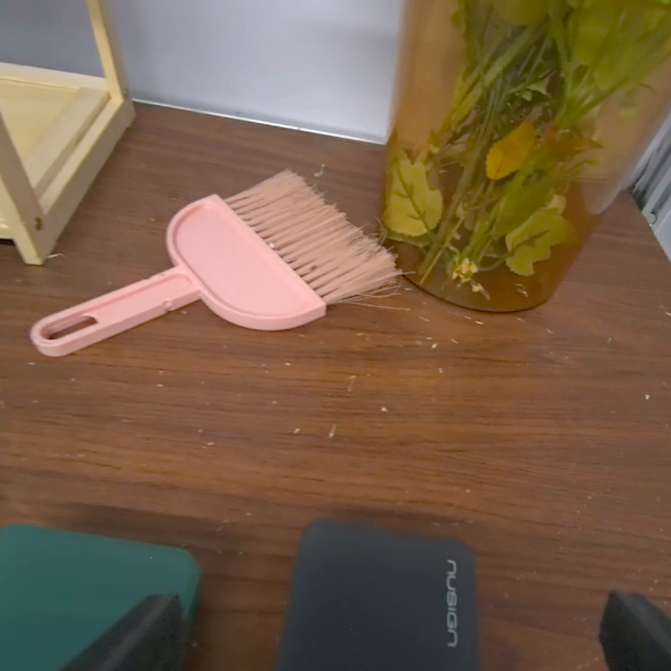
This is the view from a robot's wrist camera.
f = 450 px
pointing line of jaws within 4 cm of the black case at (379, 644)
1) Yes 2) No

2)

How much more must the gripper move forward for its fingers to be level with the black case at (379, 644)?
1) 1.4 cm 2) 2.4 cm 3) 3.9 cm 4) 6.3 cm

3)

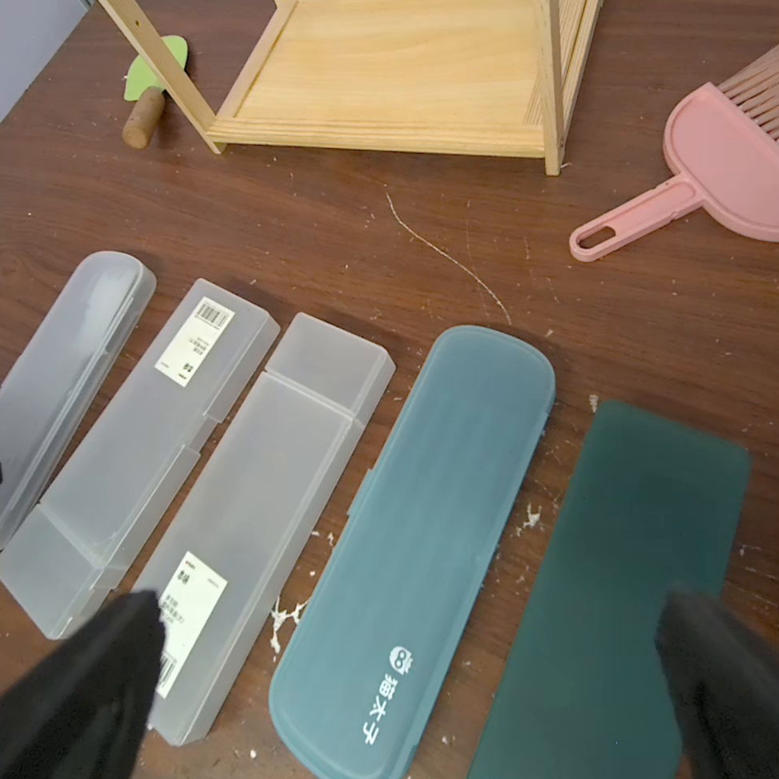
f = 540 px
How much more must the gripper move forward for its fingers to be level with the green case at (635, 542)?
1) 20.0 cm 2) 11.5 cm

2)

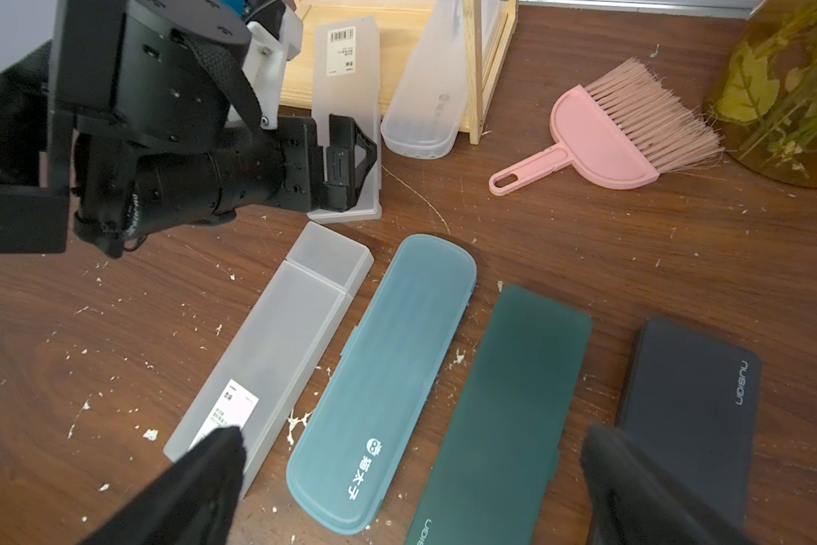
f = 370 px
How much more must the gripper move forward for its fingers to be level with the teal case at (385, 382)?
1) 15.3 cm 2) 23.2 cm

1)

